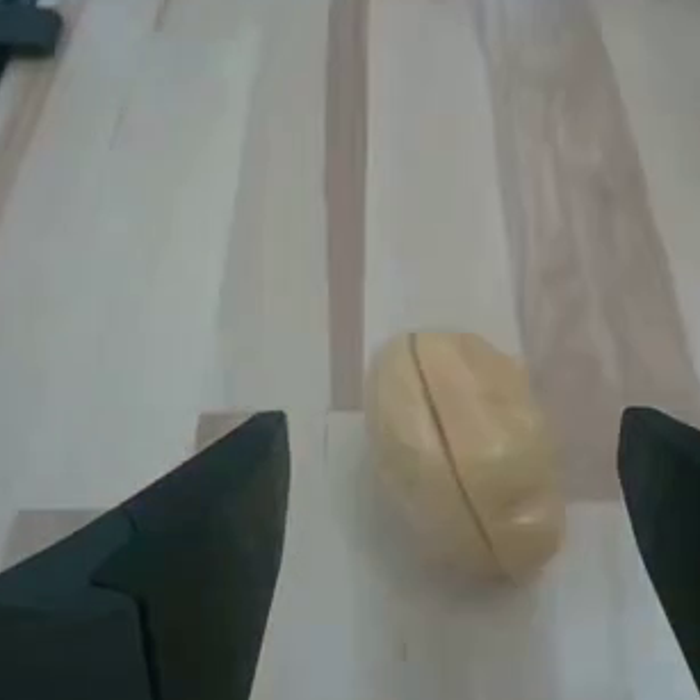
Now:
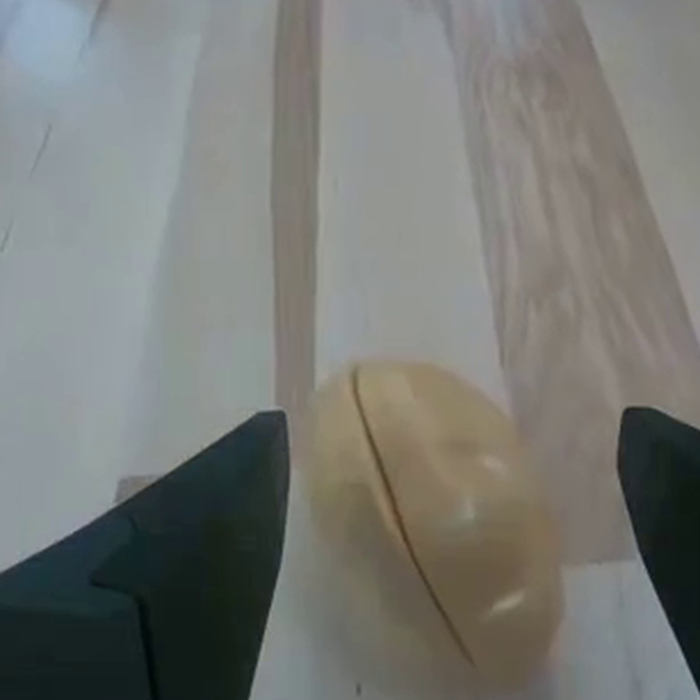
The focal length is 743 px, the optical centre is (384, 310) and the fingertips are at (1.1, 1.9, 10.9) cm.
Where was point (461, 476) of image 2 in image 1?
[495, 422]
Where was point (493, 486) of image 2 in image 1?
[518, 432]
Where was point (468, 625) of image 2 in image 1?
[496, 534]
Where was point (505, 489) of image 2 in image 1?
[526, 436]
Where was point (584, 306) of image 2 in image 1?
[591, 294]
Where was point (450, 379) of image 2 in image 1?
[488, 347]
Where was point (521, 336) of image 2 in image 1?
[537, 315]
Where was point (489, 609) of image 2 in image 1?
[512, 521]
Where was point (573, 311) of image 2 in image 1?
[581, 297]
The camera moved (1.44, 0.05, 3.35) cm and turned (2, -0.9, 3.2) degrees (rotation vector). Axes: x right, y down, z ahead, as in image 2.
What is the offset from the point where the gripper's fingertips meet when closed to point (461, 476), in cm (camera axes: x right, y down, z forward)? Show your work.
In image 1: (495, 422)
Lens distortion: small
Without the rotation = (495, 422) rotated by (-2, 0.9, -3.2) degrees = (514, 442)
Parallax in x = 514 - 461 = 53 px
Pixels from centre = 514 - 384 = 130 px
Depth = (focal length × move right - pixels from centre × move ahead) / parallax = (743 × 1.44 - 130 × 3.35) / 53 = (1069.92 - 435.5) / 53 = 634.42 / 53 = 12.0 cm
Right of the camera = (x - centre x) × depth / focal length = (461 - 384) × 12.0 / 743 = 1.2 cm
Down from the camera = (y - centre y) × depth / focal length = (476 - 310) × 12.0 / 743 = 2.7 cm
From the fingertips = (right, down, depth) - fingertips = (1.2, 2.7, 12.0) - (1.1, 1.9, 10.9) = (0.1, 0.8, 1.1) cm
Would the fingertips close on that exact spot? maybe
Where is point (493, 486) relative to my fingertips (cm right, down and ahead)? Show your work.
In image 1: (518, 432)
Lens distortion: small
Without the rotation = (518, 432) rotated by (-2, 0.9, -3.2) degrees = (538, 451)
Parallax in x = 538 - 493 = 45 px
Pixels from centre = 538 - 384 = 154 px
Depth = (focal length × move right - pixels from centre × move ahead) / parallax = (743 × 1.44 - 154 × 3.35) / 45 = (1069.92 - 515.9) / 45 = 554.02 / 45 = 12.3 cm
Right of the camera = (x - centre x) × depth / focal length = (493 - 384) × 12.3 / 743 = 1.8 cm
Down from the camera = (y - centre y) × depth / focal length = (486 - 310) × 12.3 / 743 = 2.9 cm
From the fingertips = (right, down, depth) - fingertips = (1.8, 2.9, 12.3) - (1.1, 1.9, 10.9) = (0.7, 1.0, 1.4) cm
Would the fingertips close on that exact spot? maybe
